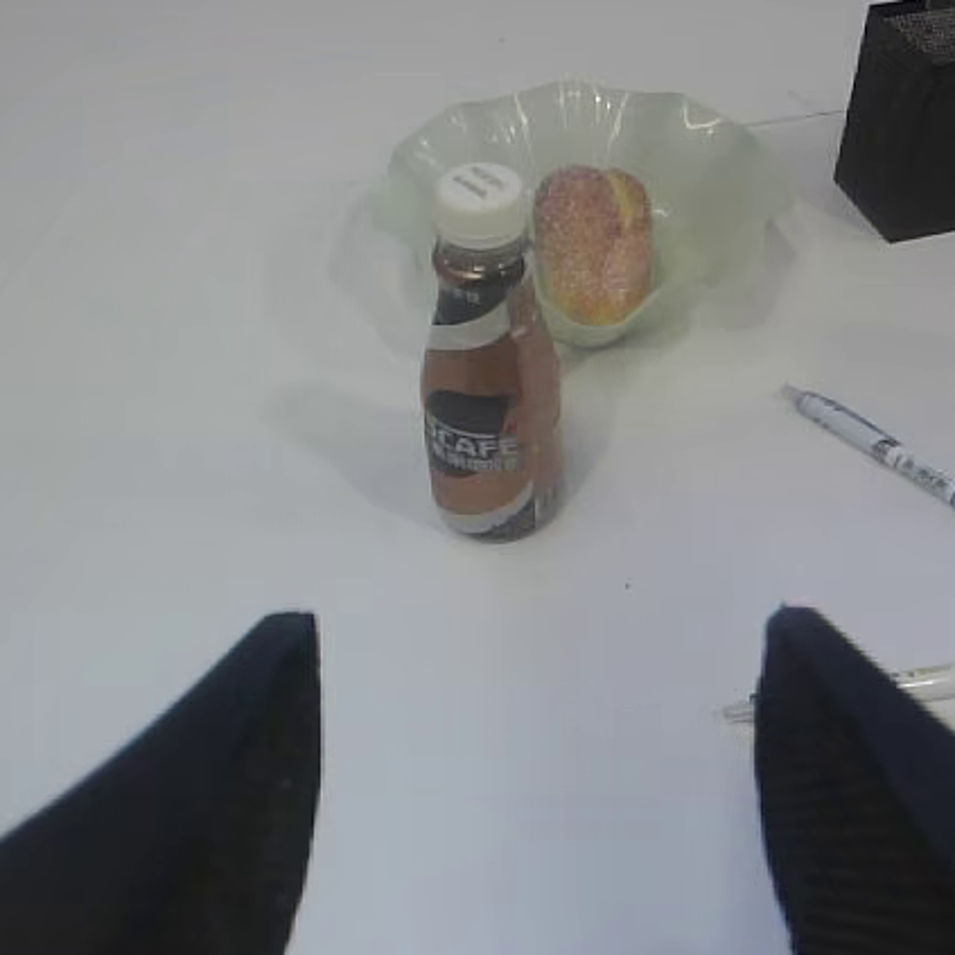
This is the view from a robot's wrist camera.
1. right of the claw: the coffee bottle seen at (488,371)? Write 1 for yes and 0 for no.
0
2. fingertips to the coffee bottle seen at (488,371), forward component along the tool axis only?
About 29.2 centimetres
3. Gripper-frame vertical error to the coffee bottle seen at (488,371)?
Down: 6.8 centimetres
